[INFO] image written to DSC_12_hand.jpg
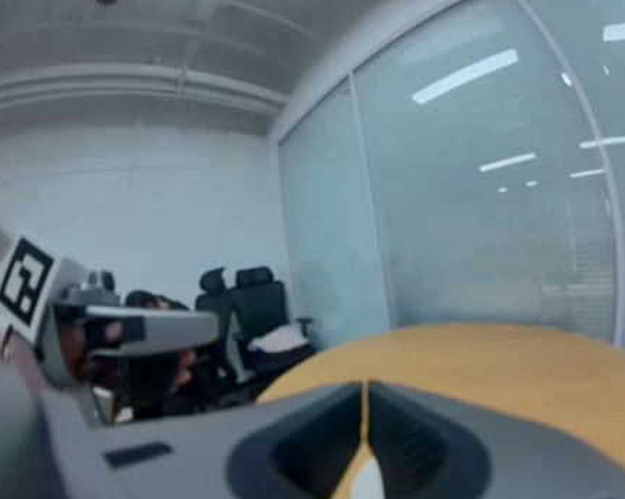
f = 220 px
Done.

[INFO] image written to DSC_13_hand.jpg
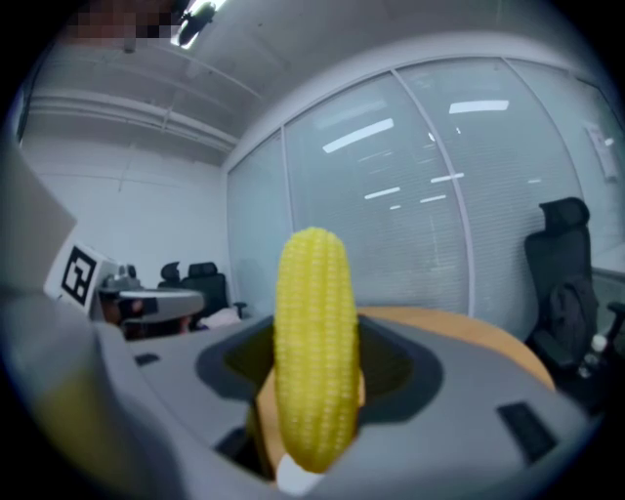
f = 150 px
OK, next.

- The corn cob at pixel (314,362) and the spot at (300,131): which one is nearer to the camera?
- The corn cob at pixel (314,362).
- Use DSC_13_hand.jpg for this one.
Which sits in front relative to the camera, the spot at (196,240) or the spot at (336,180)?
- Pretty sure it's the spot at (336,180).
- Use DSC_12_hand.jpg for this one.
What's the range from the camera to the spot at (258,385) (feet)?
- I'd estimate 4.4 feet.
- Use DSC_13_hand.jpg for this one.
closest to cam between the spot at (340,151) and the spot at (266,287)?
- Should be the spot at (340,151).
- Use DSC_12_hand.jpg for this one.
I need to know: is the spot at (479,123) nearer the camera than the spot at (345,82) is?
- yes
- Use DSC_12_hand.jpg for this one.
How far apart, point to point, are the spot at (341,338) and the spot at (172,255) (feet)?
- Around 5.1 feet, point to point.
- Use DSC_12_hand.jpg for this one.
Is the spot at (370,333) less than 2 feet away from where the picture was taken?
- no
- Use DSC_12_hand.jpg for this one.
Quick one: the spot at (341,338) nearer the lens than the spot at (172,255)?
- yes
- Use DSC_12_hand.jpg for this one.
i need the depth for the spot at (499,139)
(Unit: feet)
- It's 2.0 feet away.
